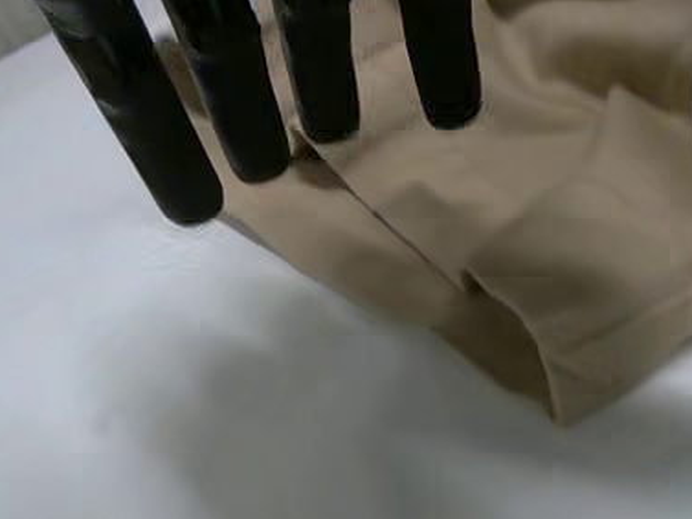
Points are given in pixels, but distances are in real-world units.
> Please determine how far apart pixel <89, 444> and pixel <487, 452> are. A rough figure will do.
0.17 m.
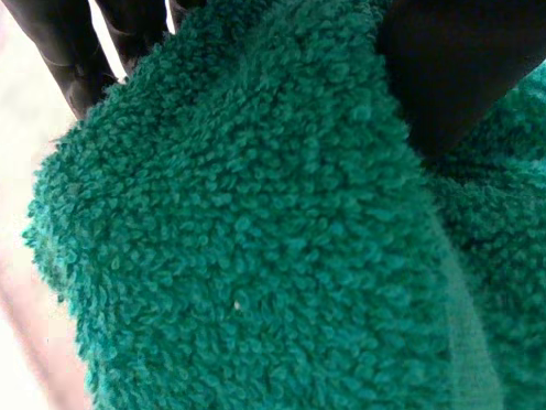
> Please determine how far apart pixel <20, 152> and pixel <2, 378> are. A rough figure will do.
0.32 m.
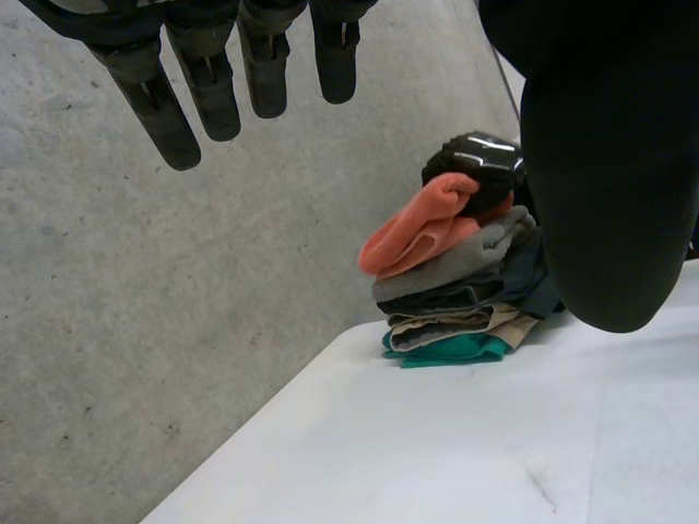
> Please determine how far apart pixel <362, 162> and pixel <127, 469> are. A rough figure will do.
0.89 m.
